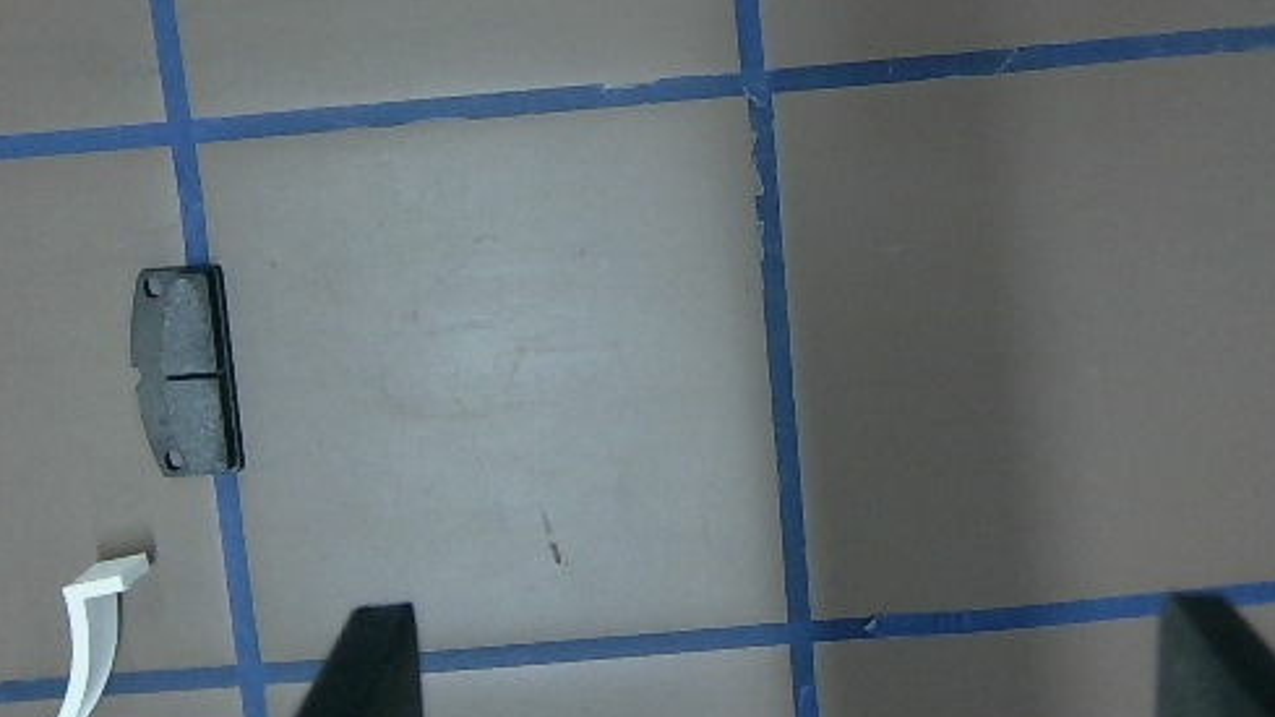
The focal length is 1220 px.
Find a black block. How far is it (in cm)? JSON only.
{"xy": [189, 371], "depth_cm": 51.4}
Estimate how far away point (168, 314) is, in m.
0.511
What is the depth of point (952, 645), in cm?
53.7
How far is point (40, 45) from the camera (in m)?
0.498
